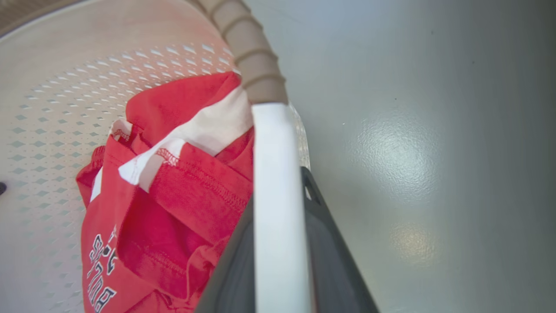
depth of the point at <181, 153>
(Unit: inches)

5.0 in

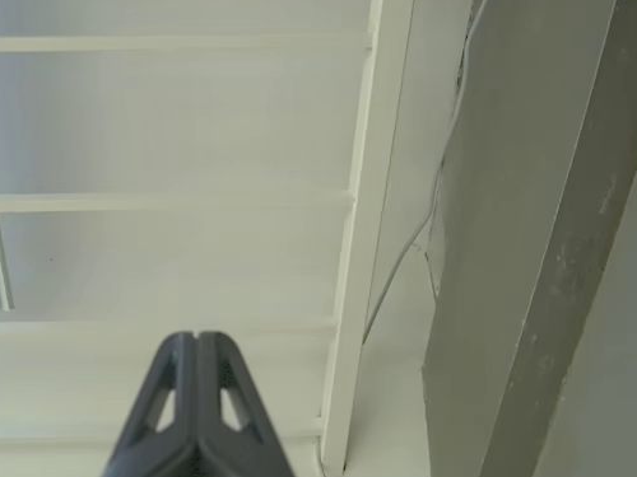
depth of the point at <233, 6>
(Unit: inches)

35.9 in

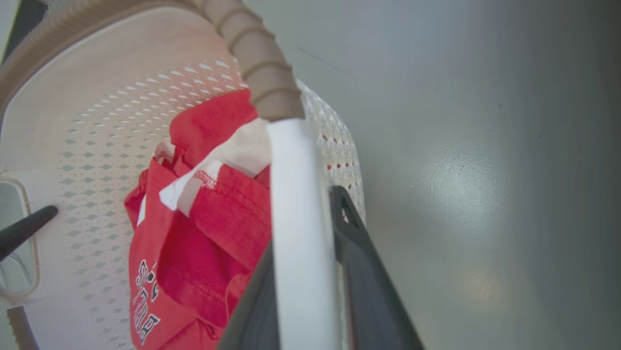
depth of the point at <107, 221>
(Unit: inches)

9.0 in

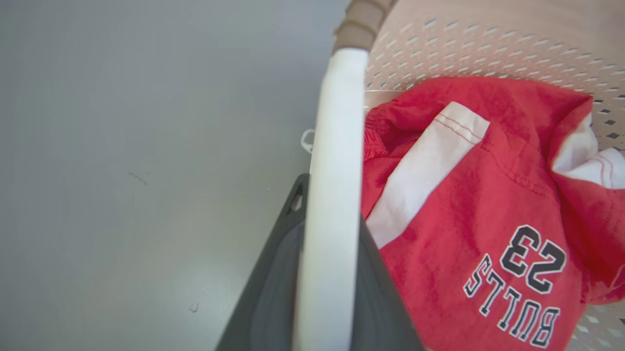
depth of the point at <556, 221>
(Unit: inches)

5.0 in

